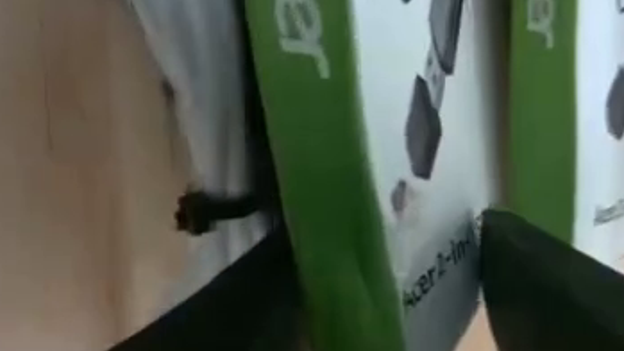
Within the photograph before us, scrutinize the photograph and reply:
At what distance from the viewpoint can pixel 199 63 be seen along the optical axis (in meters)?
0.093

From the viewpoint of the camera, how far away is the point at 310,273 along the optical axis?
0.075 metres

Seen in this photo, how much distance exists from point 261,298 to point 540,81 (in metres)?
0.065

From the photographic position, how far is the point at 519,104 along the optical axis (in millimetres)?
104

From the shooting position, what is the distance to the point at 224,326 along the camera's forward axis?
0.216 feet

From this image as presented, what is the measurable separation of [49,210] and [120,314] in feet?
0.085

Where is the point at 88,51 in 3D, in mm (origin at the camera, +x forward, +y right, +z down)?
(115, -43, -24)

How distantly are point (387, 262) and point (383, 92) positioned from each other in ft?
0.070

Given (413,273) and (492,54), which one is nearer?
(413,273)

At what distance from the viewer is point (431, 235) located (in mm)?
83

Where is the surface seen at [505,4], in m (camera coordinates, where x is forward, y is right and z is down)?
(0.105, 0.036, -0.032)

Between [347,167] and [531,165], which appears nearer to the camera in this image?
[347,167]

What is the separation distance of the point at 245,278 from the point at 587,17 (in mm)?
76

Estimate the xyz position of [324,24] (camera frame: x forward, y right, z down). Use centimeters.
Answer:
(6.6, 0.1, -1.7)

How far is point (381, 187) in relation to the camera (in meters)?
0.072

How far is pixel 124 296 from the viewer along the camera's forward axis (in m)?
0.125

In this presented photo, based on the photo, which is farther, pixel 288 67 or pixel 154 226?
pixel 154 226

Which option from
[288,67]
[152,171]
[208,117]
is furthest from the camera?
[152,171]

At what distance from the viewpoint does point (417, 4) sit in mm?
78

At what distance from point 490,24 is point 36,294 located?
4.01 inches

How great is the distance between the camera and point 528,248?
86 mm

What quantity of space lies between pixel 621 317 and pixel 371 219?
0.102ft

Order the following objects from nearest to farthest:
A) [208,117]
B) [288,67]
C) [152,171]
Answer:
[288,67] < [208,117] < [152,171]
